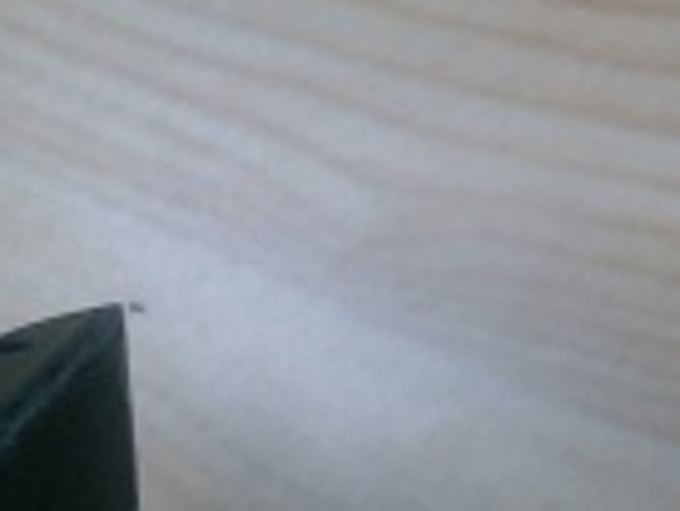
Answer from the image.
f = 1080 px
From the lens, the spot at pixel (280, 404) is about 13 centimetres away.
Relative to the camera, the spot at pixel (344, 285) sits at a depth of 14 centimetres.
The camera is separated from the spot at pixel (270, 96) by 16 centimetres.
